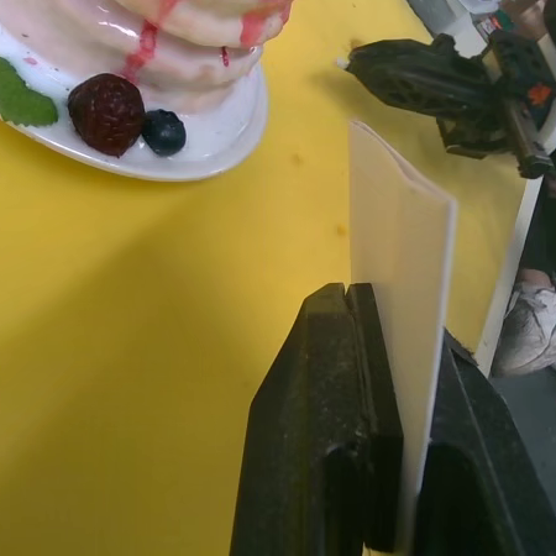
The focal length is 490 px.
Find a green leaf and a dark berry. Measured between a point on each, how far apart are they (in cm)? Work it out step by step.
Green leaf: pixel (22, 105), depth ~ 11.0 cm
Dark berry: pixel (104, 105), depth ~ 11.4 cm
Offset across the image ~ 1.7 cm
Depth offset = 11.4 - 11.0 = 0.4 cm
Distance = sqrt(offset across the image**2 + depth offset**2) = sqrt(1.7**2 + 0.4**2) = 1.7 cm
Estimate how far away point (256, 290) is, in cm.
16.0
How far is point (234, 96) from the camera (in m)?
0.158
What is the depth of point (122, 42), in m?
0.114
